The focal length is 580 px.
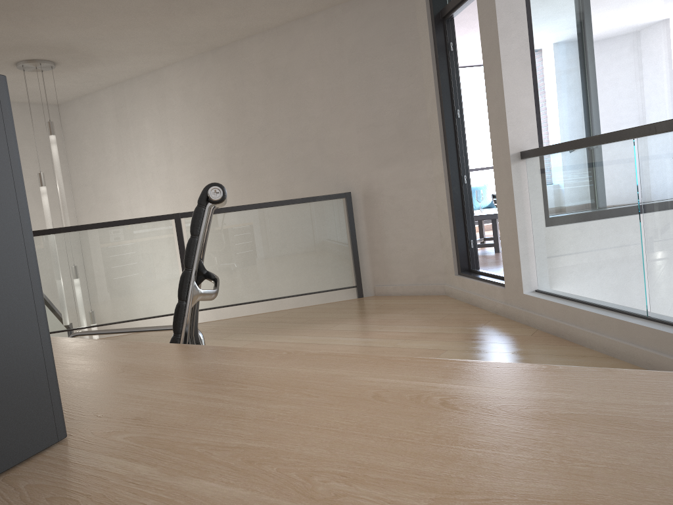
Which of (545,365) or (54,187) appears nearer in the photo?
(545,365)

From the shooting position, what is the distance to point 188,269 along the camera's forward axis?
3.33 feet

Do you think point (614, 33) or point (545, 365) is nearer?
point (545, 365)

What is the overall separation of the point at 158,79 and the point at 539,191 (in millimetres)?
4922

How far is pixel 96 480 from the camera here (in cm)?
44

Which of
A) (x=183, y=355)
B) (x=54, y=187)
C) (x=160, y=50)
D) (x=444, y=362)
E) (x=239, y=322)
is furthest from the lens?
(x=54, y=187)

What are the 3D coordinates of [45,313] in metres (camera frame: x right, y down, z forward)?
(-0.26, 0.05, 0.52)

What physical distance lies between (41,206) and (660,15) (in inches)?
285

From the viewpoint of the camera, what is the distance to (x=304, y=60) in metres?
5.61

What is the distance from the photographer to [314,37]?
551 centimetres

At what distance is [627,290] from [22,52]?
18.3ft

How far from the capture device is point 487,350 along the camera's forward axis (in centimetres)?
327

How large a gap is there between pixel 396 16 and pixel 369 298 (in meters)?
2.50

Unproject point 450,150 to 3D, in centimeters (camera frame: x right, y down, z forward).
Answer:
(93, -83, 473)

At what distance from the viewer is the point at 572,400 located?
0.48 m

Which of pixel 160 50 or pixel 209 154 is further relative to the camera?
pixel 209 154

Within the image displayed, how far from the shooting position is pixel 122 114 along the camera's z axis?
724 centimetres

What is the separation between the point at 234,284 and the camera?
5307mm

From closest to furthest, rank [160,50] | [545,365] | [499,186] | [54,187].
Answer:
[545,365]
[499,186]
[160,50]
[54,187]

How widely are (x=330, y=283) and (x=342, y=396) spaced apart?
194 inches

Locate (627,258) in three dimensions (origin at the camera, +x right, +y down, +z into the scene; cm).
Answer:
(142, 3, 285)

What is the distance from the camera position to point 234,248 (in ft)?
17.3

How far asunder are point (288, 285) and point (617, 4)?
340cm
